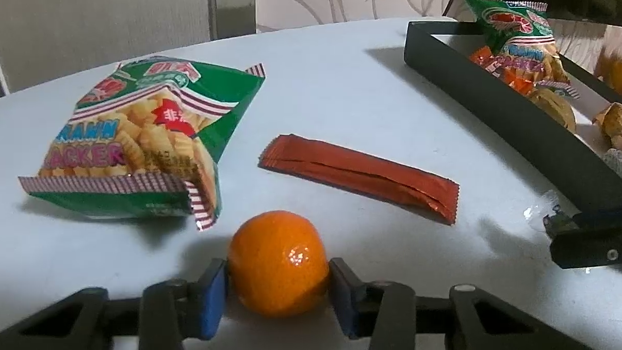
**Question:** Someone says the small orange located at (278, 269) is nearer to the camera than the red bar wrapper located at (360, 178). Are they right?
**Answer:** Yes.

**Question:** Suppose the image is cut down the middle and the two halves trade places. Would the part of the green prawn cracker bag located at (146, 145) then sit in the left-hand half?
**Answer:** No.

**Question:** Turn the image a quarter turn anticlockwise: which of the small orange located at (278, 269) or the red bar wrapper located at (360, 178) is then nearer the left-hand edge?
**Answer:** The red bar wrapper.

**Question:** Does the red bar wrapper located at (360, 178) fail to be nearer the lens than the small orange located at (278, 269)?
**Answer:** Yes.

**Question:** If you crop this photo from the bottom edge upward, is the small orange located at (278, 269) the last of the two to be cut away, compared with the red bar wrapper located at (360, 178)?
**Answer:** No.

